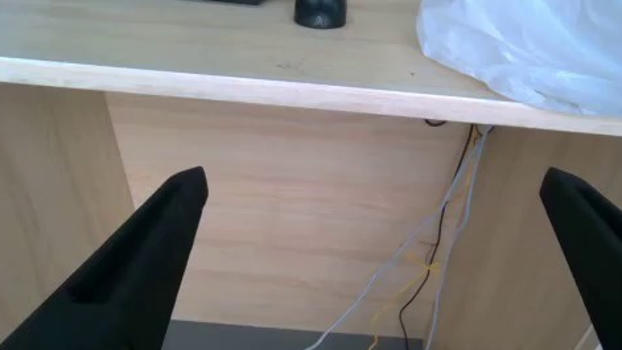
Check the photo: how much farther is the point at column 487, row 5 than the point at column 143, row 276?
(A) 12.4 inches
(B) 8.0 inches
B
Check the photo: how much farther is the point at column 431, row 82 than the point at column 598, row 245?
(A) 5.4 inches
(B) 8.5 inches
B
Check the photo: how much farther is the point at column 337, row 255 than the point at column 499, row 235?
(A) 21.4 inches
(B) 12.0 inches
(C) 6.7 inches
B
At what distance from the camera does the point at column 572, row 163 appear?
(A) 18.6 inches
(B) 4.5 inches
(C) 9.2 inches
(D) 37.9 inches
A
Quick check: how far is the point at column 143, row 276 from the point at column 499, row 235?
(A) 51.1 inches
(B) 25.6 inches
B
